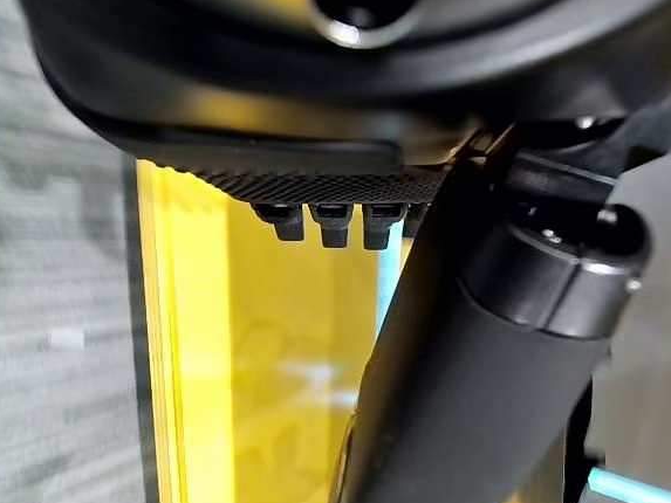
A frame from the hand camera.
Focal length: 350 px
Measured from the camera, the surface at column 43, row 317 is 53.0 cm away.
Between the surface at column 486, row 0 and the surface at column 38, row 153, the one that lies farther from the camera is the surface at column 38, row 153.
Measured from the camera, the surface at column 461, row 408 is 5.8 cm away.
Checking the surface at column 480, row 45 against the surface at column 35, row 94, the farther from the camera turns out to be the surface at column 35, row 94.
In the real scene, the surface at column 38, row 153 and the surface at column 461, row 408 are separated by 63.9 cm, point to point.
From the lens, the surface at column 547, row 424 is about 5.7 cm away.
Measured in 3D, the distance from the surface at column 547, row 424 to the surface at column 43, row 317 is 65.6 cm.
